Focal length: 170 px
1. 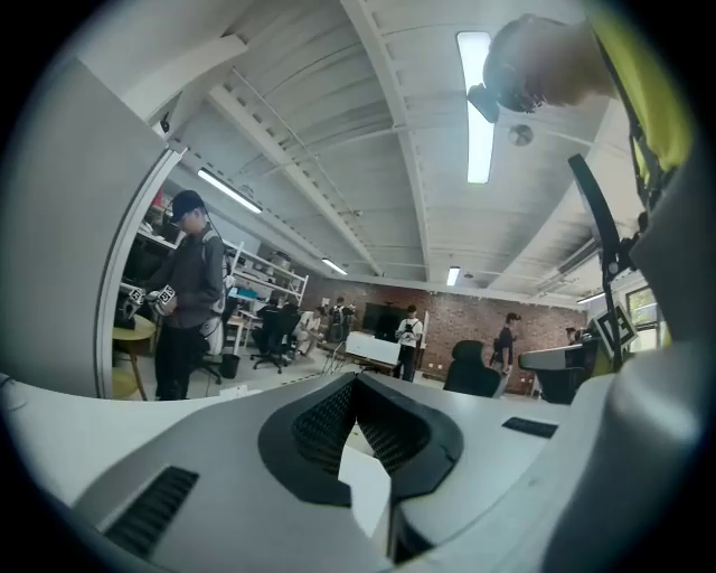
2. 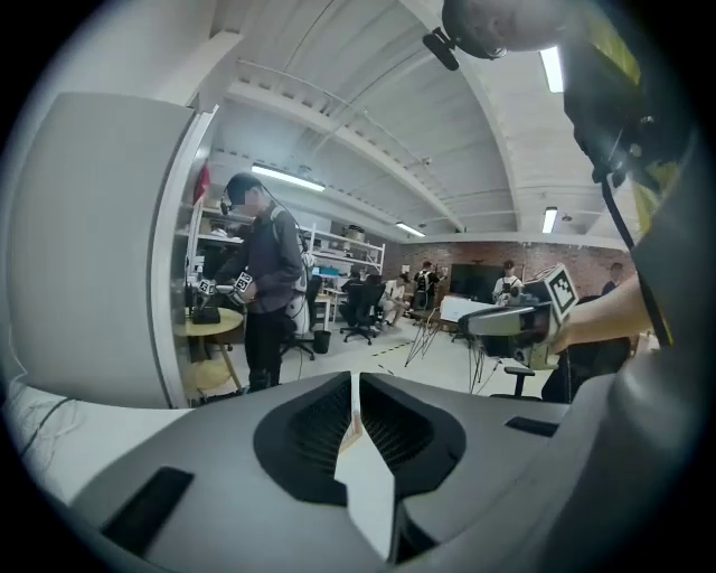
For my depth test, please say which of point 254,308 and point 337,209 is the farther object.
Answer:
Point 337,209.
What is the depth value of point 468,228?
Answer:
4.34 m.
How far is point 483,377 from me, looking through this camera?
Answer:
1.80 m.
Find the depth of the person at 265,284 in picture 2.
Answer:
0.88 m.
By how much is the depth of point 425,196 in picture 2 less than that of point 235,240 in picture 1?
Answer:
0.54 m.
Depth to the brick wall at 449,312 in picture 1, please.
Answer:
4.38 m.
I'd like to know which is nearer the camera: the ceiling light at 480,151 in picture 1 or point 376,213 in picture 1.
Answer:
The ceiling light at 480,151 in picture 1.
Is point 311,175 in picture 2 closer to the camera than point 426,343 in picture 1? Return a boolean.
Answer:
True
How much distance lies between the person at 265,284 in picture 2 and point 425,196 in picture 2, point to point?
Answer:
3.14 m.
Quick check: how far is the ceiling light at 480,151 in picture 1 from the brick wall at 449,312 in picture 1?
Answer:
4.24 m.
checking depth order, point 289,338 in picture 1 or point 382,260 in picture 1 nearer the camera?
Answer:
Point 289,338 in picture 1.
